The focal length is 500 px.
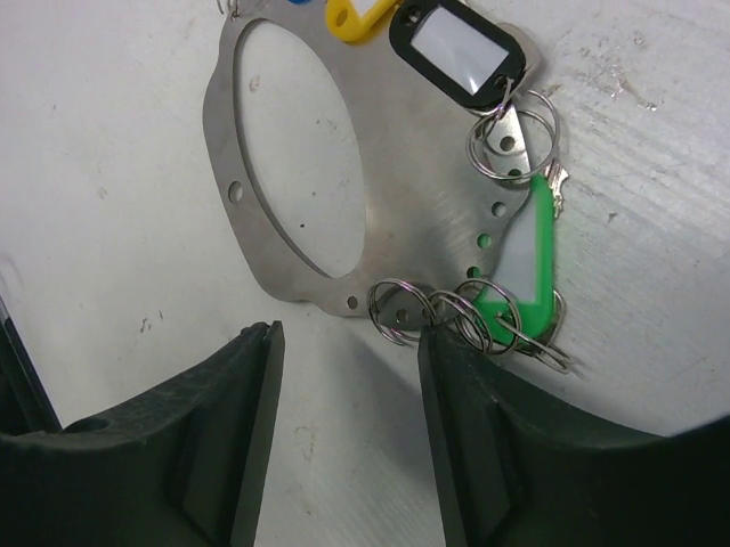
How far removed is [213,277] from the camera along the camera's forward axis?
216 millimetres

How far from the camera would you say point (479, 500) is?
0.276ft

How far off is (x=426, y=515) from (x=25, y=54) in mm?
388

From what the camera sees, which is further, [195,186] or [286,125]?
[195,186]

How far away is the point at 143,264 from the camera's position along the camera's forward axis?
0.248 m

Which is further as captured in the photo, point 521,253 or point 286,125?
point 286,125

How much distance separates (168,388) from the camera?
93mm

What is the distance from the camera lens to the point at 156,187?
0.241 metres

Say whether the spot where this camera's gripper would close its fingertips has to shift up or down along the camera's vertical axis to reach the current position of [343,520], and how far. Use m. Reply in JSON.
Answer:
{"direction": "down", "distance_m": 0.069}

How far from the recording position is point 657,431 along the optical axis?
11.9 cm

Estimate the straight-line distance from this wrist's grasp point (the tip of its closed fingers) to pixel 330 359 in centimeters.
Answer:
3.2

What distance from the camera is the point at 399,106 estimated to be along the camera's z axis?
16.2 centimetres

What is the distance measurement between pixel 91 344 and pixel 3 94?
0.725ft

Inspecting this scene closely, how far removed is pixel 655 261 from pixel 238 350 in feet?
0.334

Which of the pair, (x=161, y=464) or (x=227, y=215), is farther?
(x=227, y=215)

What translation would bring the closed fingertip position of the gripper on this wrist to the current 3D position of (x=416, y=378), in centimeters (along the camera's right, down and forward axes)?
(2.1, 1.5, 0.8)

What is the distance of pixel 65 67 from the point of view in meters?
0.302

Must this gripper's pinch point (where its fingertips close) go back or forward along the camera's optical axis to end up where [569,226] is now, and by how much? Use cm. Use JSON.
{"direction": "back", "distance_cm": 1.8}

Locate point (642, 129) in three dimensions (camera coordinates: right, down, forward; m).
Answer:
(0.068, -0.036, 0.122)

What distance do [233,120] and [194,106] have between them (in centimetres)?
3.0

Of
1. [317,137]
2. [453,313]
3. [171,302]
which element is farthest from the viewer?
[171,302]

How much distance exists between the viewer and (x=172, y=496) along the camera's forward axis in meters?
0.063

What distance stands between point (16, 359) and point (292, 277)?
0.260 m

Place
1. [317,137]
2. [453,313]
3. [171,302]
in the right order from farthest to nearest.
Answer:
1. [171,302]
2. [317,137]
3. [453,313]

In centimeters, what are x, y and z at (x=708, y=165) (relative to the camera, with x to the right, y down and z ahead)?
(7.9, -2.5, 11.4)

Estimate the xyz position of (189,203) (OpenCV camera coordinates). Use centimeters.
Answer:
(-8.0, -3.2, 22.6)

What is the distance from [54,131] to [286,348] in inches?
9.35
